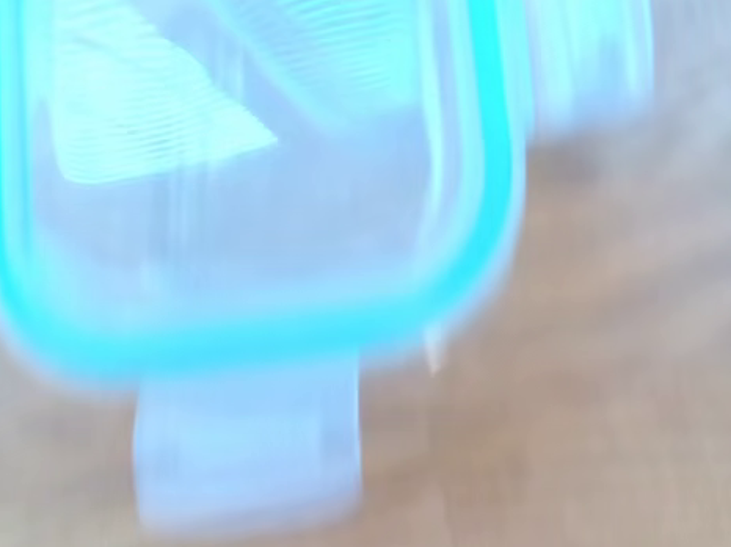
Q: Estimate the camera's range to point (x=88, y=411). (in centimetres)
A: Its depth is about 27.6cm.
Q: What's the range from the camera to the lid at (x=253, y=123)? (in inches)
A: Approximately 10.8in.
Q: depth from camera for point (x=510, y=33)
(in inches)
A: That's 10.5in.
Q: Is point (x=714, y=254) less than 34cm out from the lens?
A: Yes
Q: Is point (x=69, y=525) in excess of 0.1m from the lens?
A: Yes
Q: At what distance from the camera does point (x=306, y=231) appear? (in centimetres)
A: Around 26.6cm.
